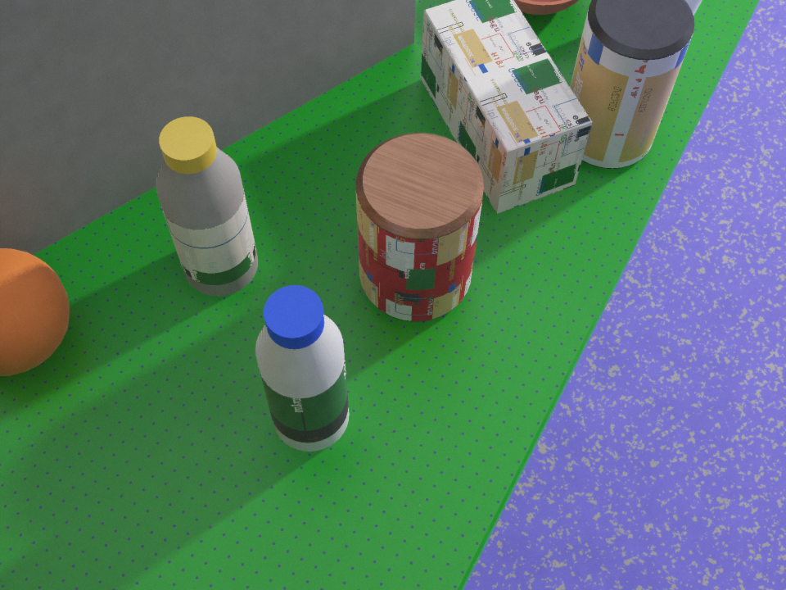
Query: Quick one: depth of the box at pixel (503,99) in millimetres? No need to be exact. Leave out the unit.
Result: 676
Query: the depth at point (404,311) in millimetres? No need to be exact. Leave out the unit.
Result: 665
Query: how far is the box at pixel (503,99) from the can at pixel (417,224) in real life
Measure in millimetres. No need to be exact. Leave out the unit.
Result: 138
Query: what depth is the can at pixel (417,224) at
Measure in millimetres. No need to be exact. Leave out the unit.
Result: 586
Query: Compute the depth of point (368,275) in camera coordinates. Measure in millimetres. No need to be exact. Leave out the unit.
Result: 656
Query: Which sits further from the lens, point (127,371) or the bottle at pixel (303,369)?
Result: point (127,371)
